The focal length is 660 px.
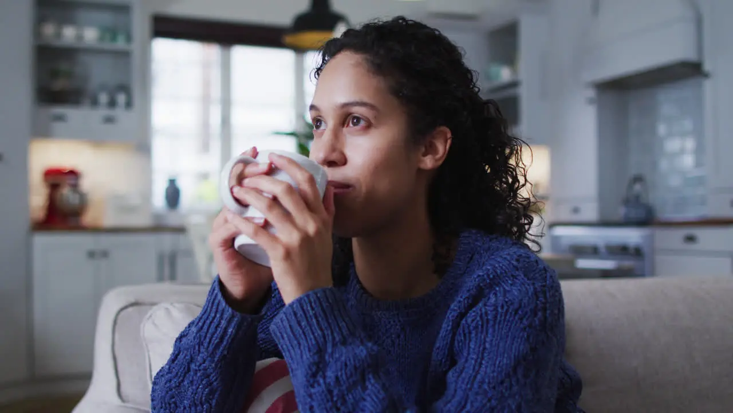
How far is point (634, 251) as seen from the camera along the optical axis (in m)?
4.00

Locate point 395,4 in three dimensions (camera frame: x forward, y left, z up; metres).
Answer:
(5.70, -0.25, 1.73)

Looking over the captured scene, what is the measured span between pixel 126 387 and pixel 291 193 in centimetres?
58

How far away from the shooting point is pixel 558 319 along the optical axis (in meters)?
0.81

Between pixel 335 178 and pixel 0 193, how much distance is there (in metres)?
3.69

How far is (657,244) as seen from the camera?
3924 mm

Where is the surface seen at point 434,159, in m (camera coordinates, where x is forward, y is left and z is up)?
(0.95, -0.10, 0.07)

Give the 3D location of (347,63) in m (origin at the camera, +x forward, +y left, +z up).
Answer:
(0.90, 0.03, 0.19)

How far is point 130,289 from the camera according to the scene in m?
1.21

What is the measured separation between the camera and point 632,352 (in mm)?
1197

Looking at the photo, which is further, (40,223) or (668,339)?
(40,223)

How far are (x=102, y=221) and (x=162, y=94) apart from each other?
109 cm

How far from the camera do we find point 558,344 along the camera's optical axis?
815mm

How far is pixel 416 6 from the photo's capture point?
548cm

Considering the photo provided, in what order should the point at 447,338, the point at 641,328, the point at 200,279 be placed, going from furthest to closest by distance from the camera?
the point at 200,279 → the point at 641,328 → the point at 447,338

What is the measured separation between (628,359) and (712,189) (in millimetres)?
3290

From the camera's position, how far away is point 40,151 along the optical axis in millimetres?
4570

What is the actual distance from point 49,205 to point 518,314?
4.27m

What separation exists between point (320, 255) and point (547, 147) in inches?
193

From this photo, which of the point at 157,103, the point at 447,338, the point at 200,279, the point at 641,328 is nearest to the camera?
the point at 447,338

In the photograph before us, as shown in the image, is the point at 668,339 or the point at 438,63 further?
the point at 668,339

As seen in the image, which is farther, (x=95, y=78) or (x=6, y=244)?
(x=95, y=78)

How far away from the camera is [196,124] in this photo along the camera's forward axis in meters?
5.25
